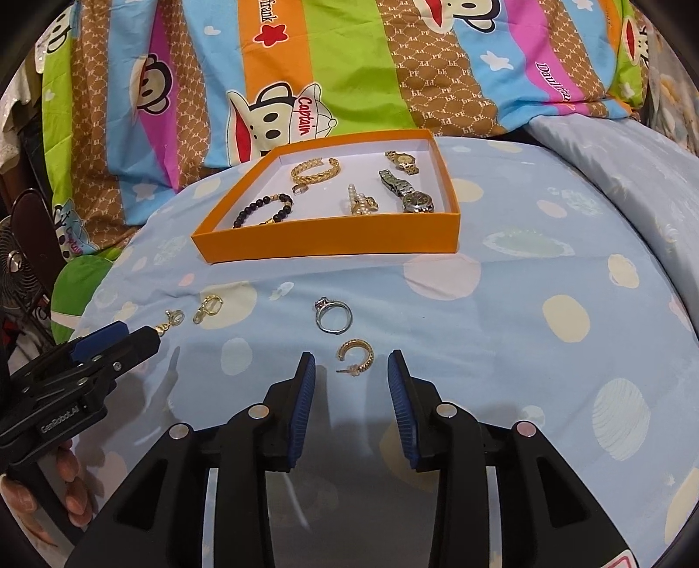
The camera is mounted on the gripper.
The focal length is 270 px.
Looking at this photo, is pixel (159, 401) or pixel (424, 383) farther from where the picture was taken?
Pixel (159, 401)
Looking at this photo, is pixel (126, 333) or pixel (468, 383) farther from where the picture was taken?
Pixel (126, 333)
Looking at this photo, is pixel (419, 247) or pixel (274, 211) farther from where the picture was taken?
Pixel (274, 211)
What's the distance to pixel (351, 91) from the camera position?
0.375 meters
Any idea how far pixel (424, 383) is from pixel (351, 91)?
0.479 meters
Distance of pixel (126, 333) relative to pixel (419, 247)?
0.231 meters
